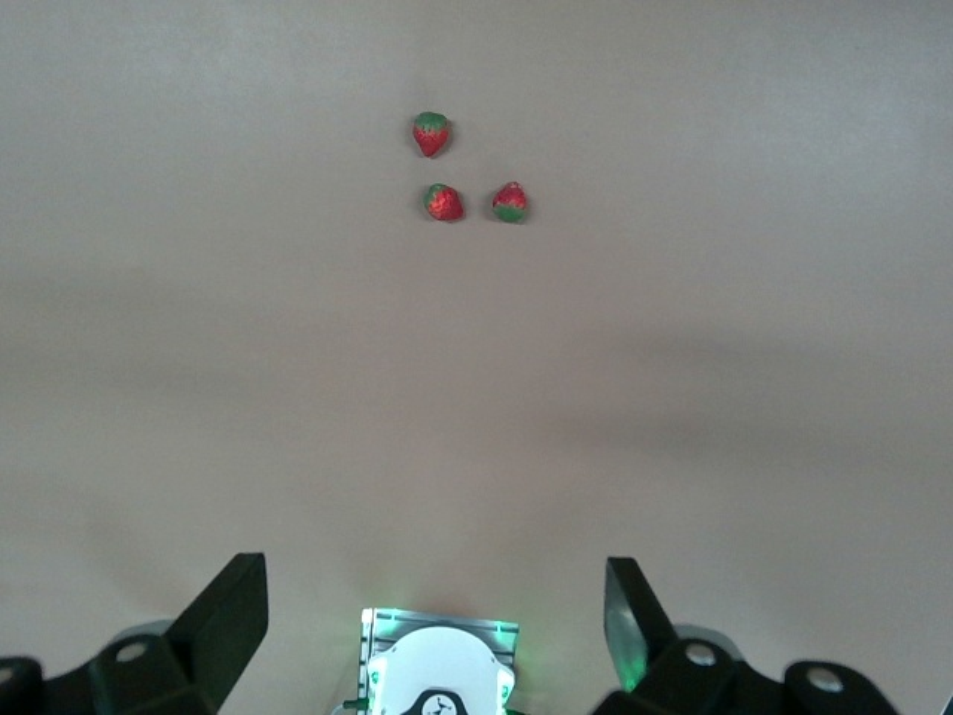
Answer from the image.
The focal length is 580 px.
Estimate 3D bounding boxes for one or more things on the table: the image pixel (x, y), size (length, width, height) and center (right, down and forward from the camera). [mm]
red strawberry: [431, 131], [35, 30, 22], [-40, -205, 530] mm
red strawberry: [510, 203], [35, 30, 23], [32, -147, 547] mm
red strawberry: [441, 201], [39, 29, 21], [-30, -146, 549] mm

